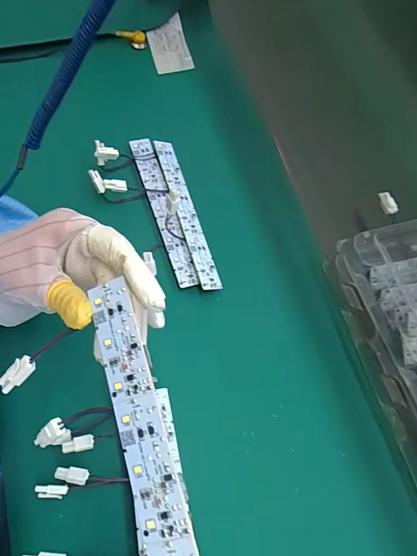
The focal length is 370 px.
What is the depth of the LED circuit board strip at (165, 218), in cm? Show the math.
Edges: (138, 139), (190, 287)
Actual span ≈ 17.3 cm
Span in the image = √((190 - 138)² + (287 - 139)²) = 157 px
Distance = focal length × actual span / span in the image = 370 × 17.3 / 157 = 40.8 cm
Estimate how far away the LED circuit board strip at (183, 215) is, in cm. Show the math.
Edges: (162, 141), (213, 290)
Actual span ≈ 17.1 cm
Span in the image = √((213 - 162)² + (290 - 141)²) = 157 px
Distance = focal length × actual span / span in the image = 370 × 17.1 / 157 = 40.3 cm
